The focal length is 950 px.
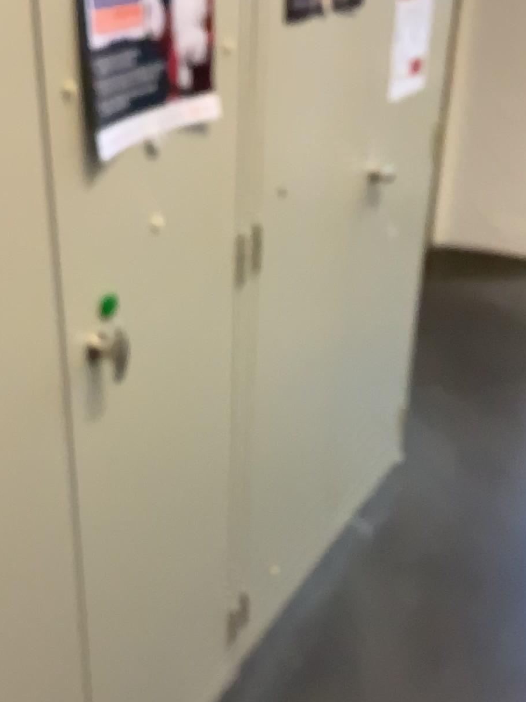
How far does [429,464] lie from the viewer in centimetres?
281

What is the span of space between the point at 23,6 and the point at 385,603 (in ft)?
5.40

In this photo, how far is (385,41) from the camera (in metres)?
2.00

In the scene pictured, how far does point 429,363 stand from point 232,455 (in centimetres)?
175

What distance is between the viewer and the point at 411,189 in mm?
2381

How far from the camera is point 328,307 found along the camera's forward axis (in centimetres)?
201

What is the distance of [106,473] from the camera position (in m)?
1.41

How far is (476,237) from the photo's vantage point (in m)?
4.53

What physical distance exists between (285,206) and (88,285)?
0.61 metres

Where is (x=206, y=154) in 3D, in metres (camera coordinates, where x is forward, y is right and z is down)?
(1.43, -0.08, -0.29)

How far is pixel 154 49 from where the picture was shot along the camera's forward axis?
1249 mm

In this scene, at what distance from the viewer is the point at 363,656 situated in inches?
81.9

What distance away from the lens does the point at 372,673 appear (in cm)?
203

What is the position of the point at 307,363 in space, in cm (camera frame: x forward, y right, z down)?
(198, 9, 3)

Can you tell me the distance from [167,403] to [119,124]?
456 millimetres

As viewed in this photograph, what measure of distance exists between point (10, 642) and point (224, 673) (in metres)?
0.83

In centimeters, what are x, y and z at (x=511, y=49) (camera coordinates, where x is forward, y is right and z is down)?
(416, 107, -129)

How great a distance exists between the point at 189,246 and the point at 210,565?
67 cm
